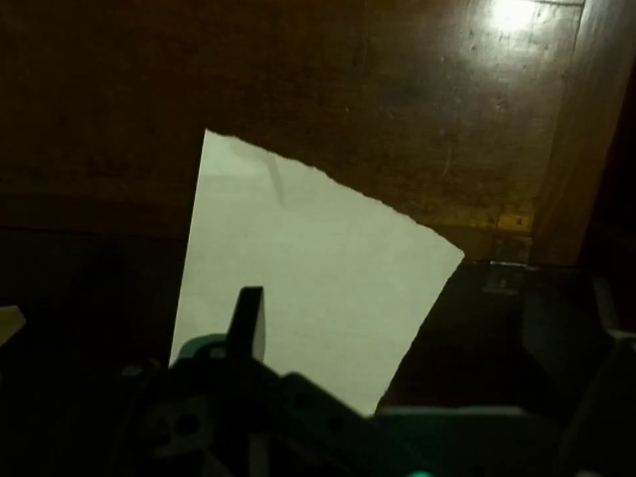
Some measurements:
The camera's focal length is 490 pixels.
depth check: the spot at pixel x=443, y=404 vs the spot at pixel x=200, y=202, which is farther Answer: the spot at pixel x=443, y=404
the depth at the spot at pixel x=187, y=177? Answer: about 48.9 centimeters
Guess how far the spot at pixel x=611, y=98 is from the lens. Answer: about 47.2 centimeters
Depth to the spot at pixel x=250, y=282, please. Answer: about 52.7 centimeters
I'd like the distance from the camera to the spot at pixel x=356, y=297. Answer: about 53.7 centimeters
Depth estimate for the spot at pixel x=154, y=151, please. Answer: about 48.0 centimeters
